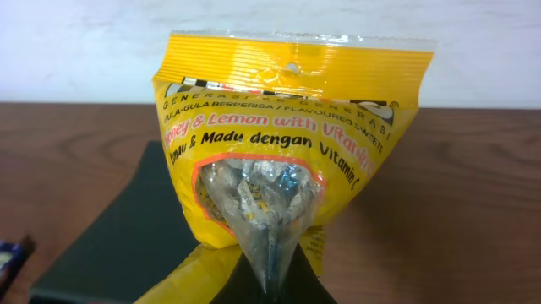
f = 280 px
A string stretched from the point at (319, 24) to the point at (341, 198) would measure 13.0in.
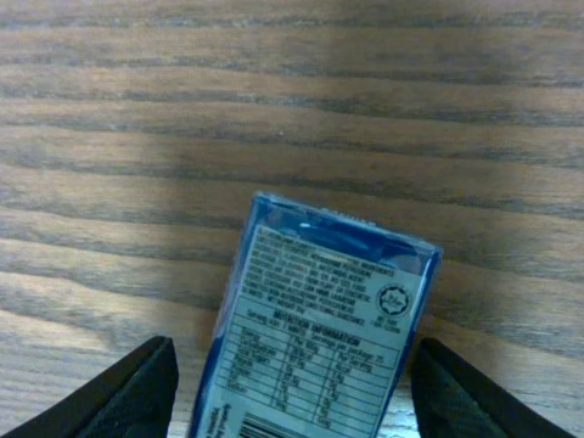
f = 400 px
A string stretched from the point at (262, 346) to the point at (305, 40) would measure 2.9in.
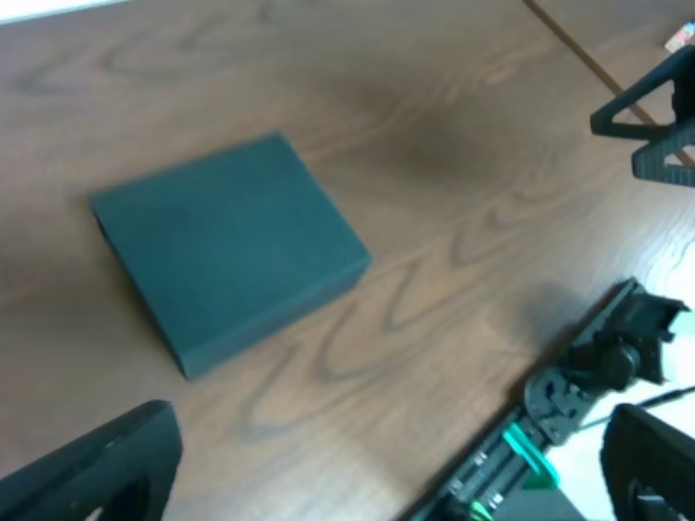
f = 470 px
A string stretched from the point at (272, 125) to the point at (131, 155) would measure 7.0in.
